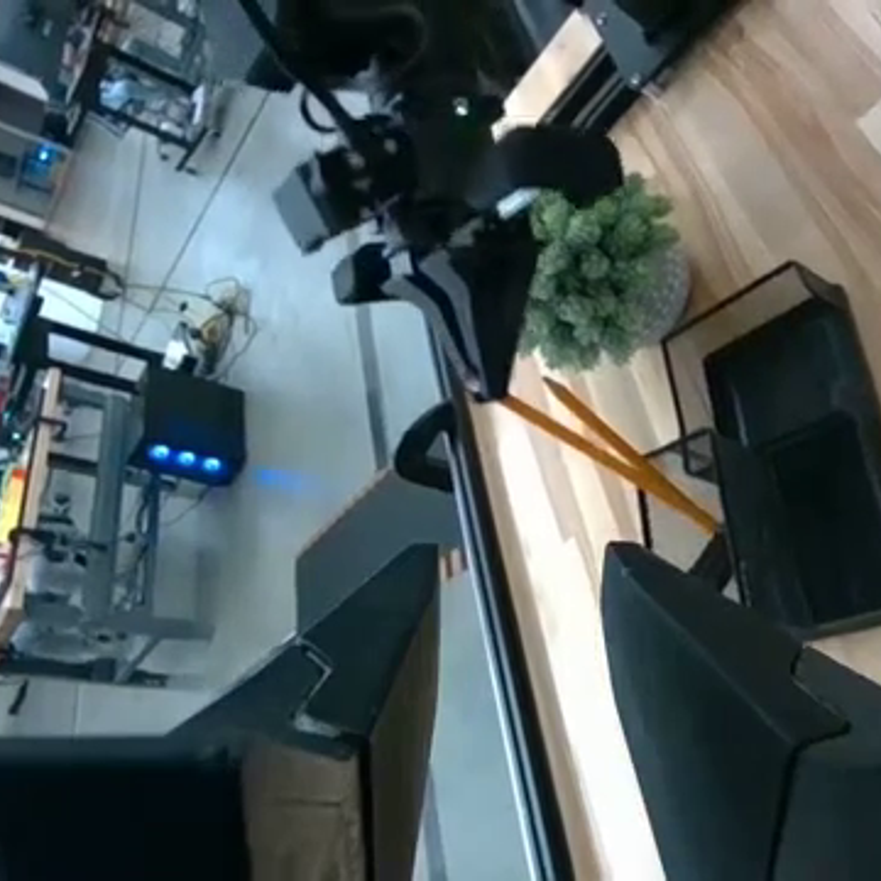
- the organizer at (813, 466) offset from gripper (L/R) (meters; use signs: + is right): 0.20
- the organizer at (813, 466) camera range (meters): 0.47
